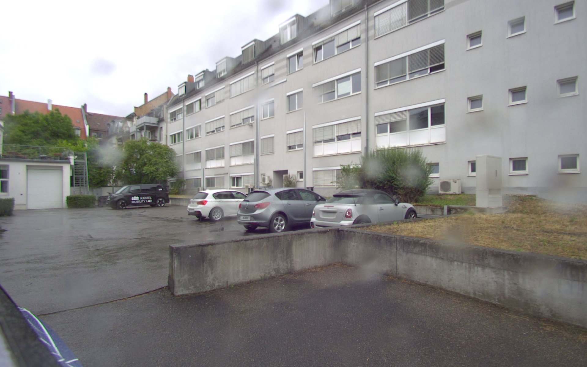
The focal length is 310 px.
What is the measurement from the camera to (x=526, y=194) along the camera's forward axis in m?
13.3

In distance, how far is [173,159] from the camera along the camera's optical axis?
3778cm

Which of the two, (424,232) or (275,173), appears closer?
(424,232)

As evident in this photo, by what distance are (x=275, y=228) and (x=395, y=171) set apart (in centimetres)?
585

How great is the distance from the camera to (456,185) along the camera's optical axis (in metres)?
15.0

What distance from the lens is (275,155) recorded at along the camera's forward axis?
84.8 feet

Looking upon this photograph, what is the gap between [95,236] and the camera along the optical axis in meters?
9.75

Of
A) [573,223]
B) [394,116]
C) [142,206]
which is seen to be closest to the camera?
[573,223]

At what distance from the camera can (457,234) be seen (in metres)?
5.12

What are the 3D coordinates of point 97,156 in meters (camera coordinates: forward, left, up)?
(37.55, 23.64, 3.13)

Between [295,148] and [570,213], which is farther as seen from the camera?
[295,148]

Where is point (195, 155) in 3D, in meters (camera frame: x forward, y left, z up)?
(37.14, 11.36, 3.23)

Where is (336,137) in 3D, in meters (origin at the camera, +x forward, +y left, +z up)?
(21.24, -3.32, 3.03)

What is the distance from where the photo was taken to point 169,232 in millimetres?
10658

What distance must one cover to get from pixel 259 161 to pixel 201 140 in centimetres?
1159

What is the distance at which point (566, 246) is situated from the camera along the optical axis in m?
4.03

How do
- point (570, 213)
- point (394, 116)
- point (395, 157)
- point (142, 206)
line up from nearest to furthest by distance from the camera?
point (570, 213) < point (395, 157) < point (394, 116) < point (142, 206)

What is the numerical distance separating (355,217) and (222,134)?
26601 mm

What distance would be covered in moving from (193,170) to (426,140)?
92.8 feet

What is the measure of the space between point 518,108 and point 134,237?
1633 centimetres

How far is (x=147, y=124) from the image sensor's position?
44.2 meters

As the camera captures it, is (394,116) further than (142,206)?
No

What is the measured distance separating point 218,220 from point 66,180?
20.7m
